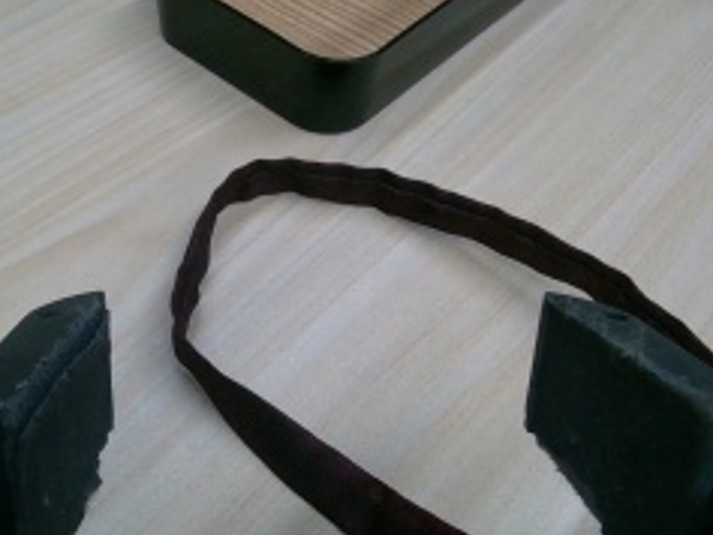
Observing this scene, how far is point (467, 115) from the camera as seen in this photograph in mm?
245

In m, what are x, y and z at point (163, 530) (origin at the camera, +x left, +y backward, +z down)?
(0.044, -0.142, 0.060)

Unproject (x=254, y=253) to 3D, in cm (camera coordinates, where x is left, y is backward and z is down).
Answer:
(3.1, -19.3, -0.4)

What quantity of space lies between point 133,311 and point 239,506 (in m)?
0.061

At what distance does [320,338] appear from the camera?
0.180 meters

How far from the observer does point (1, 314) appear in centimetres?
16.7

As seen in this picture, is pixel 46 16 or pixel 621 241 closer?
pixel 621 241

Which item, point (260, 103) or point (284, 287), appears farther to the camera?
point (260, 103)

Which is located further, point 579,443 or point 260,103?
point 260,103

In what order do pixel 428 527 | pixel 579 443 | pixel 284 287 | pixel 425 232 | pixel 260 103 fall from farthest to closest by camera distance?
pixel 260 103 → pixel 425 232 → pixel 284 287 → pixel 428 527 → pixel 579 443

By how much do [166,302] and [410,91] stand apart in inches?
4.91

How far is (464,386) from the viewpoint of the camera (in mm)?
179

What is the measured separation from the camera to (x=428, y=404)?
17.4 cm

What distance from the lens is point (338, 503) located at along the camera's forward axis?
0.495 ft

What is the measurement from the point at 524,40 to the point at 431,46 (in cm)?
5.6

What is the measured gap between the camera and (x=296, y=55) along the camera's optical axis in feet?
0.678

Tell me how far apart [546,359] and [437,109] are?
162mm

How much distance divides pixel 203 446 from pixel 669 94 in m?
0.222

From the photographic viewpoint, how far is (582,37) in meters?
0.285

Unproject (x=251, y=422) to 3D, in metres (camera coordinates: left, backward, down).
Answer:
(0.026, -0.159, 0.038)

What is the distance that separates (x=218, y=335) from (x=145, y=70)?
115 millimetres

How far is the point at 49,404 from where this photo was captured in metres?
0.070

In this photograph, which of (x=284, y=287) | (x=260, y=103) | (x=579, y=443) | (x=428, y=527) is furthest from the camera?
(x=260, y=103)
